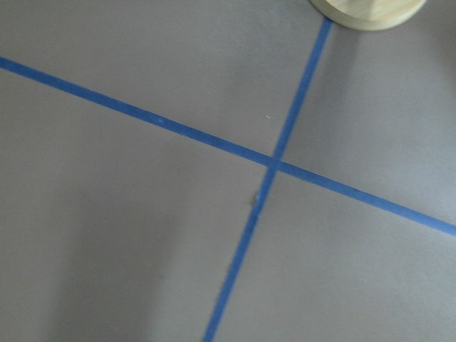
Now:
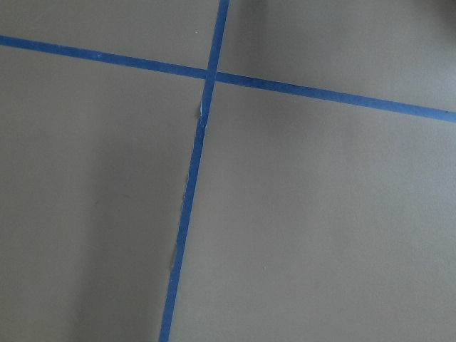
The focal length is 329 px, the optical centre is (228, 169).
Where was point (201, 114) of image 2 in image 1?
[257, 202]
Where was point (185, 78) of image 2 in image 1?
[247, 161]
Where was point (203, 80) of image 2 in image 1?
[265, 167]
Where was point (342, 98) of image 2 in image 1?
[399, 213]
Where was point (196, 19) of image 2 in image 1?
[269, 103]
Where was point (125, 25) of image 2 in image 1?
[195, 93]
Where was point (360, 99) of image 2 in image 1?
[416, 217]
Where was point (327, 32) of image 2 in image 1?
[396, 144]
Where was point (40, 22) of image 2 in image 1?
[104, 70]
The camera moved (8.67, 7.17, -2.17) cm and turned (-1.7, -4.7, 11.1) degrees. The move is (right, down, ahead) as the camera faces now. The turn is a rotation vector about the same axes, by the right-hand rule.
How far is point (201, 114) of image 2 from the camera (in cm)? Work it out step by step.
Same point in image 1: (257, 202)
Lens distortion: small
With the camera's turn undone = (257, 202) rotated by (1.7, 4.7, -11.1) degrees = (289, 184)
Shift in x = 289 - 201 = 88 px
Pixels from centre = 289 - 228 = 61 px
Depth = (focal length * move right - pixels from centre * move ahead) / shift = (329 * 8.67 - 61 * (-2.17)) / 88 = (2852.43 - (-132.37)) / 88 = 2984.8 / 88 = 33.9 cm
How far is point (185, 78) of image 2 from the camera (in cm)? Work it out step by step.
Same point in image 1: (247, 161)
Lens distortion: small
With the camera's turn undone = (247, 161) rotated by (1.7, 4.7, -11.1) degrees = (271, 145)
Shift in x = 271 - 185 = 86 px
Pixels from centre = 271 - 228 = 43 px
Depth = (focal length * move right - pixels from centre * move ahead) / shift = (329 * 8.67 - 43 * (-2.17)) / 86 = (2852.43 - (-93.31)) / 86 = 2945.74 / 86 = 34.3 cm
